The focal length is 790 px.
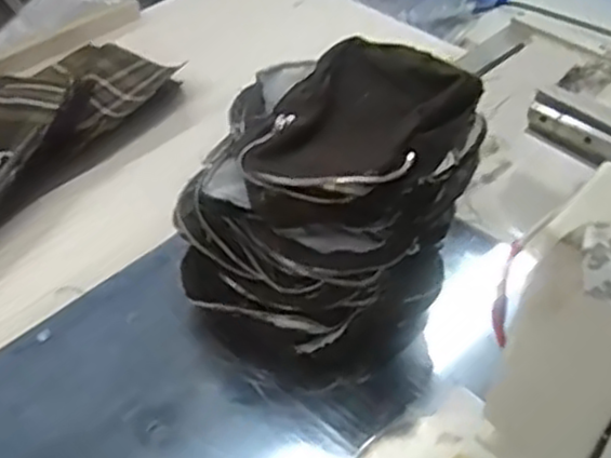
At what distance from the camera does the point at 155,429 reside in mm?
477

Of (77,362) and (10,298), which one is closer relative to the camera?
(77,362)

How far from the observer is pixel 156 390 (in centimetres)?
49.6

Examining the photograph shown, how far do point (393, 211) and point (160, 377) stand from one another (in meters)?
0.183

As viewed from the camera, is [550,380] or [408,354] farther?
[408,354]

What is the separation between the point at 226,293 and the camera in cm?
51.3

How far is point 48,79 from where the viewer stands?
0.783 metres

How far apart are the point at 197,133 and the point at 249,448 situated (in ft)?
1.124

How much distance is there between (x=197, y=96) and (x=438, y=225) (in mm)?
340

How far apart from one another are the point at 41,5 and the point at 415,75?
1.725 feet

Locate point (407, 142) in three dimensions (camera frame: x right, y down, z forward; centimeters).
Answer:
(5.9, -5.0, 45.6)

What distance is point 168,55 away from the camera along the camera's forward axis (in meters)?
0.837

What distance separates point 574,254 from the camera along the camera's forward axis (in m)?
0.242

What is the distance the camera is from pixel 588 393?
0.910ft

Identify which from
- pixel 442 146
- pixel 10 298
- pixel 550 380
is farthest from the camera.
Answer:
pixel 10 298

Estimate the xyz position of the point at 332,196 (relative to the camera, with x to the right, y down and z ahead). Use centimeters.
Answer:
(1.5, -1.8, 43.0)

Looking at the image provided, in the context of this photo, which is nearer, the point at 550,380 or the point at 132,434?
the point at 550,380

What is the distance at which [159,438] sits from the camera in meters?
0.474

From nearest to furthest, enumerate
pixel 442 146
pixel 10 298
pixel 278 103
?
pixel 442 146, pixel 278 103, pixel 10 298

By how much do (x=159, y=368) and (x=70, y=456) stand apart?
0.254 ft

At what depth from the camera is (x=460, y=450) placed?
0.465 metres

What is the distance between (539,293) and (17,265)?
447 mm

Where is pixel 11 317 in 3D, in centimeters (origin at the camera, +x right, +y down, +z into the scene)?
(-21.1, 6.3, 56.3)
